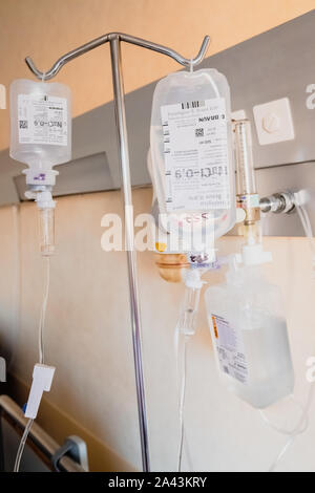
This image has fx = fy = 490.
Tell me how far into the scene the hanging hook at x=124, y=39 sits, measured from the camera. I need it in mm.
495 mm
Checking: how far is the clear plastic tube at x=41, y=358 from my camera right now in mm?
554 mm
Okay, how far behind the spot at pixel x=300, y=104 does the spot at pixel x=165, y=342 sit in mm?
232 mm
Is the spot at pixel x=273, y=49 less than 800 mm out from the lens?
Yep
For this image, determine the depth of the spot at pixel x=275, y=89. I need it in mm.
516 mm
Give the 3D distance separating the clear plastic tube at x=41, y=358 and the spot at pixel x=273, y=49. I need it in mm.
420 mm
